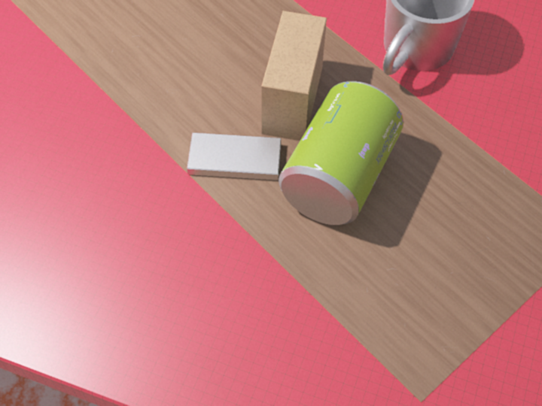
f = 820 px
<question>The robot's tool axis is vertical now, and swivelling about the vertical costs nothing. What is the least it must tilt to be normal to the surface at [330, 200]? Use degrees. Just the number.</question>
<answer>90</answer>
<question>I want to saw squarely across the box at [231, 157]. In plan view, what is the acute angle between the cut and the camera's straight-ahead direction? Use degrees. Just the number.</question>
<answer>4</answer>
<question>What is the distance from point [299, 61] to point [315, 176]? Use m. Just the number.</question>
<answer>0.124</answer>
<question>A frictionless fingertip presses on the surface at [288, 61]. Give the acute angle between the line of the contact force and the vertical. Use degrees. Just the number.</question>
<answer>0</answer>
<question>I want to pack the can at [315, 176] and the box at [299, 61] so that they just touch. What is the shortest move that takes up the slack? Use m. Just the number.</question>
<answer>0.007</answer>
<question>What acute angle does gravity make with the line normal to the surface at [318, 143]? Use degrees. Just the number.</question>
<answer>22</answer>
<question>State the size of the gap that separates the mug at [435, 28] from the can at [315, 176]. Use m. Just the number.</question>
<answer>0.051</answer>
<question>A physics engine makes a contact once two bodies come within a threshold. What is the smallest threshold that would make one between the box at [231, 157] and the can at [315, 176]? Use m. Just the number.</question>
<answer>0.018</answer>
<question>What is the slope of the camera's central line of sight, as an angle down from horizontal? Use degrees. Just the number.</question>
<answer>58</answer>
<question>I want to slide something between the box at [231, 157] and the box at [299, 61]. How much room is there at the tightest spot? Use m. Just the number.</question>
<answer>0.008</answer>
